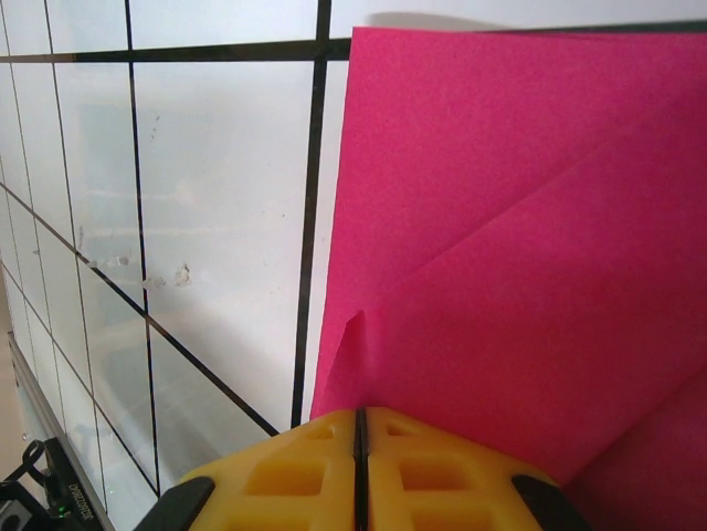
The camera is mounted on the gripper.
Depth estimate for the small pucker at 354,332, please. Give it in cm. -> 9.1
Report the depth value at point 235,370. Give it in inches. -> 5.4
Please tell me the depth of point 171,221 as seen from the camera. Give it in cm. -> 14.9
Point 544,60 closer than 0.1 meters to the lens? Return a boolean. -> true
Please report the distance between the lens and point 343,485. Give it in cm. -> 6.1
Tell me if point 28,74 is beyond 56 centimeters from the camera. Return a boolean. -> false
